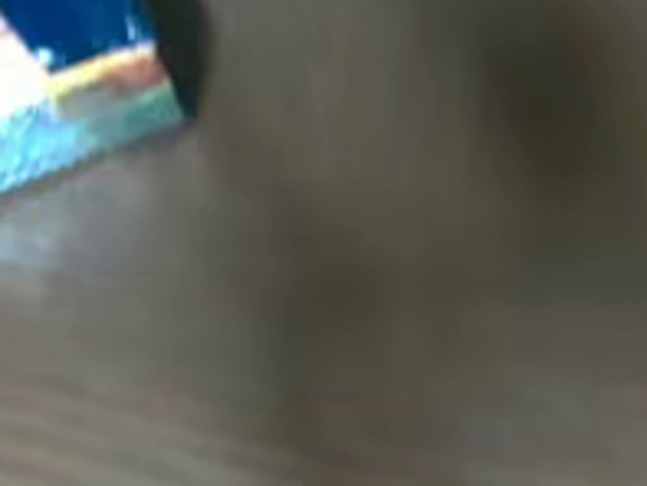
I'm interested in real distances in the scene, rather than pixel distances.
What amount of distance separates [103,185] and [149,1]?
53 millimetres

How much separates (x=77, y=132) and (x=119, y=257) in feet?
0.112

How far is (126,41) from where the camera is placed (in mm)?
251

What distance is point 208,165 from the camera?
0.295m

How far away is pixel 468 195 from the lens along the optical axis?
0.950 feet

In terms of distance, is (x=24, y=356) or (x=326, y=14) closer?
(x=24, y=356)

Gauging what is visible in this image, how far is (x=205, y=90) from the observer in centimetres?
30.1

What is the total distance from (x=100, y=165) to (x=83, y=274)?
2.9 cm

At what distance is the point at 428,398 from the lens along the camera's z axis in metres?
0.275

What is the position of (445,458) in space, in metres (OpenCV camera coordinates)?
(0.031, 0.055, 0.270)

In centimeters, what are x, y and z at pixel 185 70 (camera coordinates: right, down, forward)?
(-3.5, -4.5, 30.3)

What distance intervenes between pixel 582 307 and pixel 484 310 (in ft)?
0.087

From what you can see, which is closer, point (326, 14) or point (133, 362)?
point (133, 362)

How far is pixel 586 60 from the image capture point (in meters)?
0.299

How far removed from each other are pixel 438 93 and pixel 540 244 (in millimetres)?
51

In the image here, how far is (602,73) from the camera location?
0.975ft

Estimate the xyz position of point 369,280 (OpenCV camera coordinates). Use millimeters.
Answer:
(13, 10, 284)

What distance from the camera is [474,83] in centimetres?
29.8

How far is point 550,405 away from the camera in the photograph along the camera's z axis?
0.272m

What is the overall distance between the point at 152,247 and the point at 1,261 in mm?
37
